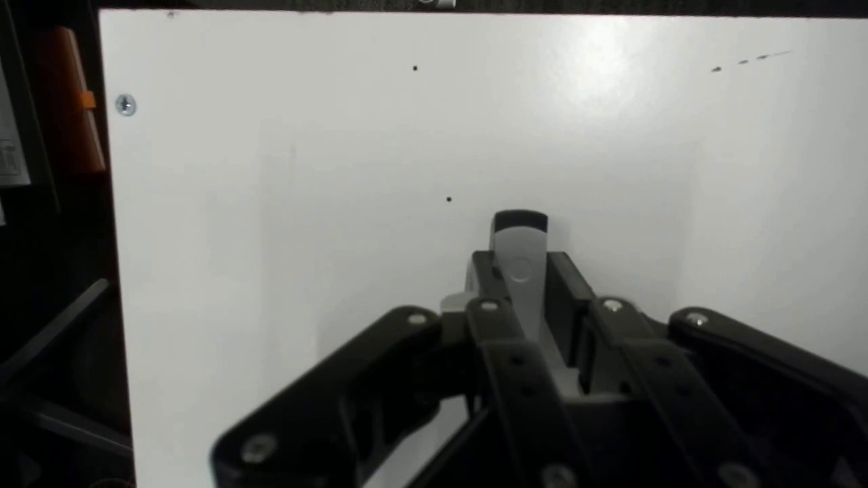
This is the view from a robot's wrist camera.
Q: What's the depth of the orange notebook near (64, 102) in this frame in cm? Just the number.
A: 61.7
